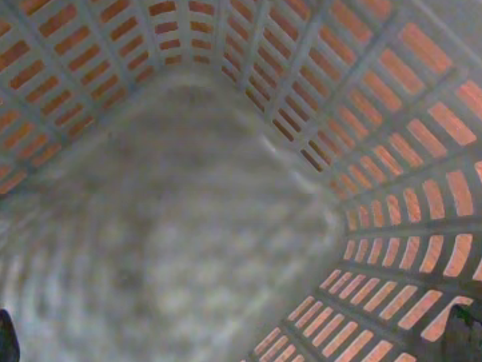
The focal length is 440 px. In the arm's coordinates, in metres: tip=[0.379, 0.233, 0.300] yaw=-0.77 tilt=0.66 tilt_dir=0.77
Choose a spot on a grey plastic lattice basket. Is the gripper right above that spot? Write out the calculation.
Grey plastic lattice basket: at (443, 96)
Where the gripper would land: (222, 284)
Error right in the image ≈ 0.097 m
Error up in the image ≈ 0.090 m
Image right, in the arm's axes = (cos(yaw), sin(yaw)) = (cos(-0.77), sin(-0.77)) = (0.718, -0.696)
Image up, in the arm's axes = (-sin(yaw), cos(yaw)) = (0.696, 0.718)
Move = error right × image right + error up × image up = 0.097 × (0.718, -0.696) + 0.090 × (0.696, 0.718) = (0.132, -0.003) m
New position = tip + move = (0.379, 0.233) + (0.132, -0.003) = (0.511, 0.230) m
Length of the move = √(0.132² + (-0.003)²) = 0.132 m
Lined up (within 0.02 m)? 0.132 ≥ 0.02, so no
